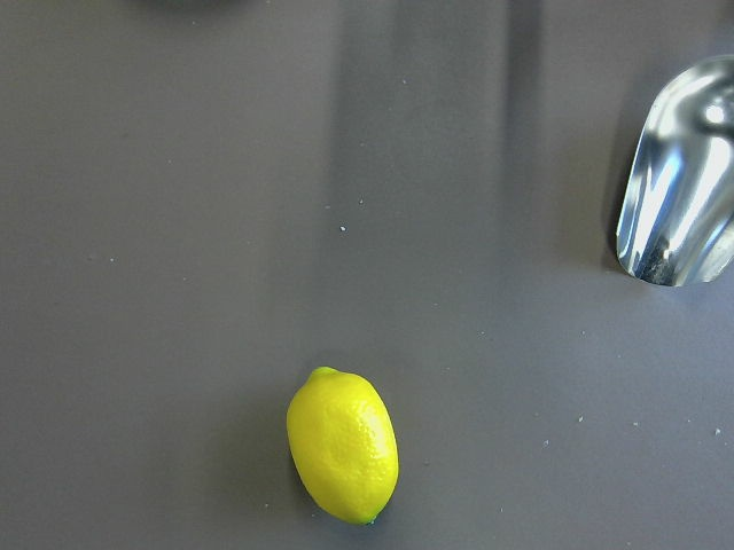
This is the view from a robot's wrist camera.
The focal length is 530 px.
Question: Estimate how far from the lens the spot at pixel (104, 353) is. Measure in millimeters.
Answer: 369 millimeters

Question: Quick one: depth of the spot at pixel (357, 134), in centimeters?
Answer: 38.6 centimeters

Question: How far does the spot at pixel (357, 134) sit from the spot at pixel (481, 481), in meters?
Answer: 0.254 meters

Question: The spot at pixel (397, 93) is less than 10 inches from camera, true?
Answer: no

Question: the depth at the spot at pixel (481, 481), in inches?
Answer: 13.5 inches

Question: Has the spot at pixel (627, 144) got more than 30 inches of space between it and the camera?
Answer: no

